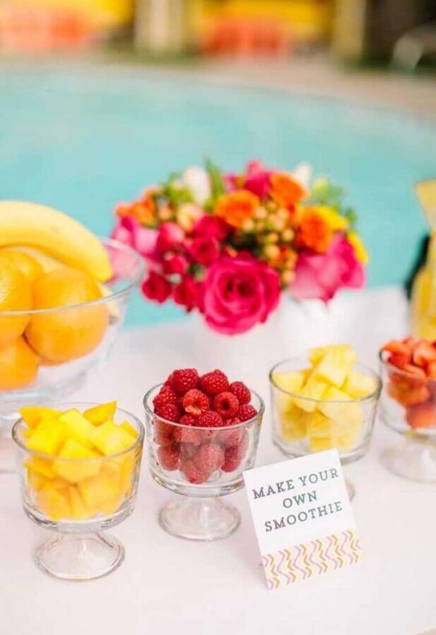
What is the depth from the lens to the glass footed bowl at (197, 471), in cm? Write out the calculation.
Edge pixels: (163, 383), (163, 528)
Real span parallel to the image plane ≈ 10.7 cm
Apparent span = 528 - 383 = 145 px
Focal length ≈ 1400 px
Depth = focal length * real span / apparent span = 1400 * 10.7 / 145 = 103.3 cm
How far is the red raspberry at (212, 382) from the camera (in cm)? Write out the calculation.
Edge pixels: (201, 389), (227, 376)
Real span parallel to the image plane ≈ 2.2 cm
Apparent span = sqrt((227 - 201)^2 + (389 - 376)^2) = 29 px
Depth = focal length * real span / apparent span = 1400 * 2.2 / 29 = 106.2 cm
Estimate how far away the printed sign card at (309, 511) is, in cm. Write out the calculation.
Edge pixels: (288, 459), (314, 577)
Real span parallel to the image plane ≈ 8.9 cm
Apparent span = sqrt((314 - 288)^2 + (577 - 459)^2) = 121 px
Depth = focal length * real span / apparent span = 1400 * 8.9 / 121 = 103.0 cm
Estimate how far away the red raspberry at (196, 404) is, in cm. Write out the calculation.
Edge pixels: (196, 389), (196, 417)
Real span parallel to the image plane ≈ 2.1 cm
Apparent span = 417 - 389 = 28 px
Depth = focal length * real span / apparent span = 1400 * 2.1 / 28 = 105.0 cm
